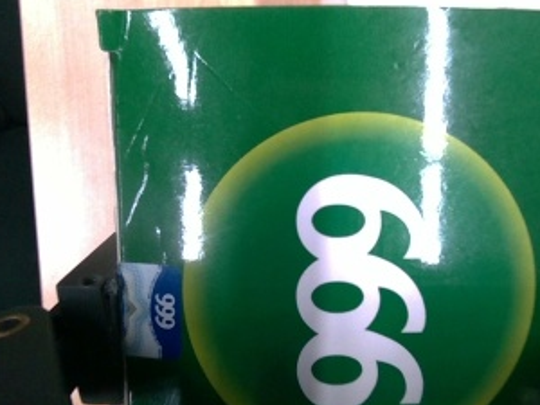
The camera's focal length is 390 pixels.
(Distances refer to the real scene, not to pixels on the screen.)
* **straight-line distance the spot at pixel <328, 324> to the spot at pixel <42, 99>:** 0.29 metres
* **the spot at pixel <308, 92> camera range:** 0.06 metres
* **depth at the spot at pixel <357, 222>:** 0.06 metres
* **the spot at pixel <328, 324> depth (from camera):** 0.07 metres
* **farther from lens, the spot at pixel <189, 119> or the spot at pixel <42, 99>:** the spot at pixel <42, 99>
